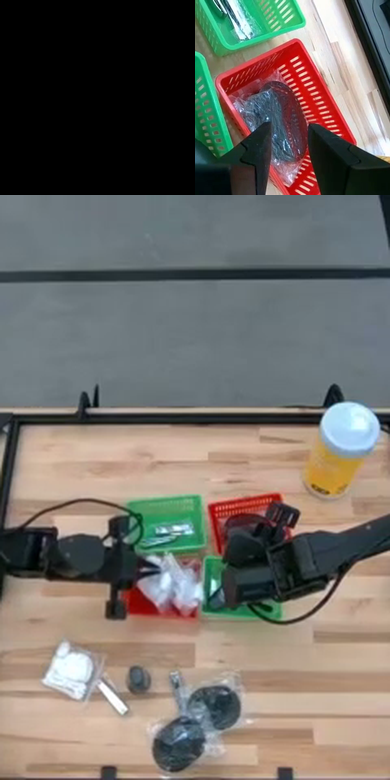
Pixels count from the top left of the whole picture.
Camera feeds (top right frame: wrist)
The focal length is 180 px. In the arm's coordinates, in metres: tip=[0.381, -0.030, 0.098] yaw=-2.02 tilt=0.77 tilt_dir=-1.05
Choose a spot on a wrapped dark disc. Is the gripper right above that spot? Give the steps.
Wrapped dark disc: pixel (273, 116)
Where the gripper would land: (236, 135)
Offset right in the image ≈ 0.025 m
Offset up in the image ≈ 0.019 m
Image right, in the arm's axes = (cos(yaw), sin(yaw)) = (cos(-2.02), sin(-2.02)) = (-0.434, -0.901)
Image up, in the arm's axes = (-sin(yaw), cos(yaw)) = (0.901, -0.434)
Move = offset right × image right + offset up × image up = 0.025 × (-0.434, -0.901) + 0.019 × (0.901, -0.434) = (0.006, -0.031) m
Goal = tip + move = (0.381, -0.030) + (0.006, -0.031) = (0.387, -0.061) m
Distance to move = √(0.006² + (-0.031)²) = 0.032 m
Lined up (within 0.02 m)? 0.032 ≥ 0.02, so no
